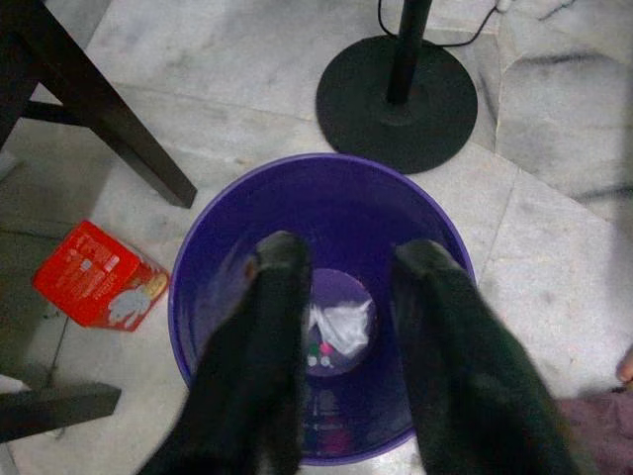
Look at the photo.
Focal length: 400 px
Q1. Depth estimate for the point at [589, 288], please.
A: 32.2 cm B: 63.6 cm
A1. B

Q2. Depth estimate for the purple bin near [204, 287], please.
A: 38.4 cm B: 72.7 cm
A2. A

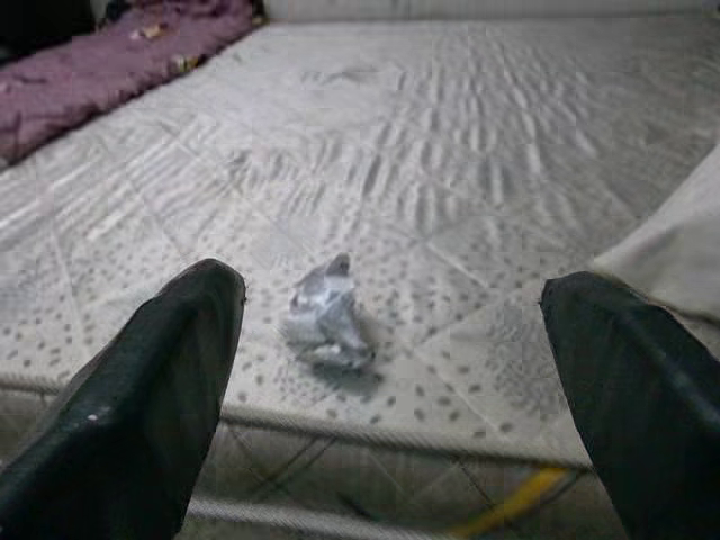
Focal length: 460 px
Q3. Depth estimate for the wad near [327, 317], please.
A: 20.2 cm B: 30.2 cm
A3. B

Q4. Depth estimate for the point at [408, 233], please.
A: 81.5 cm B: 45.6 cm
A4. B

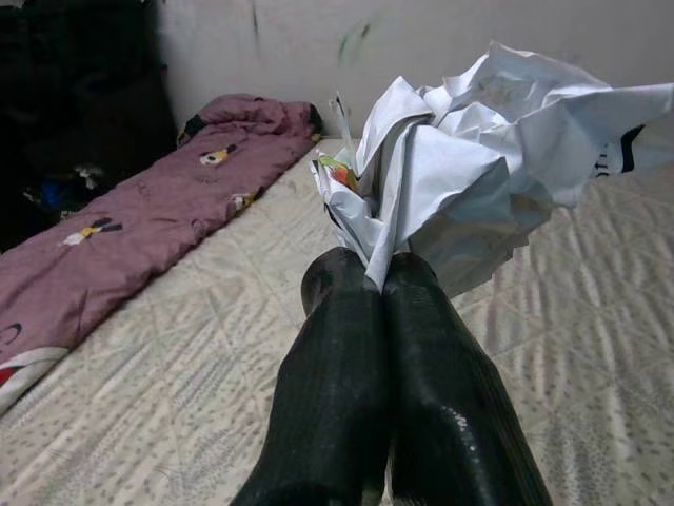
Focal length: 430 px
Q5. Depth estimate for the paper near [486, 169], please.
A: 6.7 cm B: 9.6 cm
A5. B

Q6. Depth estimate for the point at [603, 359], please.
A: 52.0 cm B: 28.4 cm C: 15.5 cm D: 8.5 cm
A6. A

